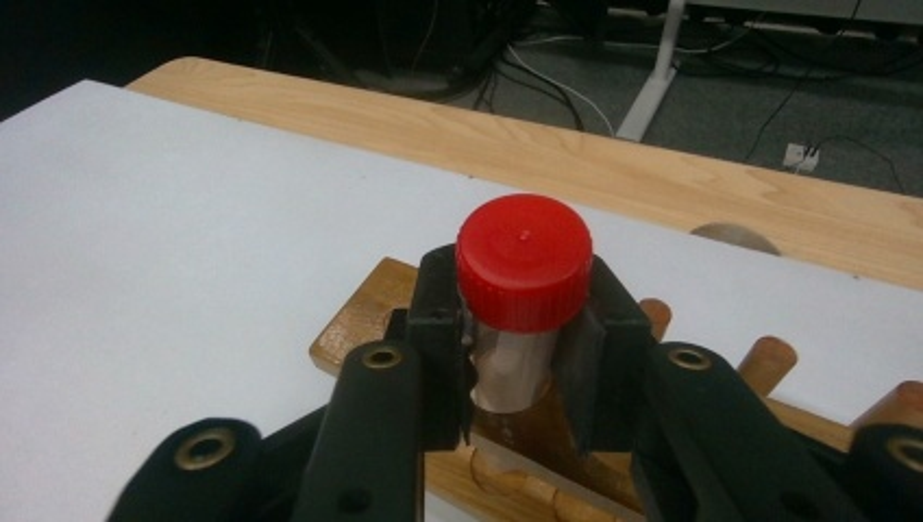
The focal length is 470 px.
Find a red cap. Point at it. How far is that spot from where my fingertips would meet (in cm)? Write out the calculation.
Where the fingertips would meet: at (498, 287), depth ≈ 11.2 cm
Red cap: at (523, 249), depth ≈ 6.2 cm
Ahead = object depth − fingertip depth = 6.2 − 11.2 = -5.0 cm
Right of the fingertips ≈ -0.1 cm
Down from the fingertips ≈ -0.8 cm
Total distance = √(ahead² + right² + down²) = √((-5.0)² + (-0.1)² + (-0.8)²) = 5.1 cm
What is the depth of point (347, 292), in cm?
23.9
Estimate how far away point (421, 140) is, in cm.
35.8
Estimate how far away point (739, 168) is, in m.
0.30
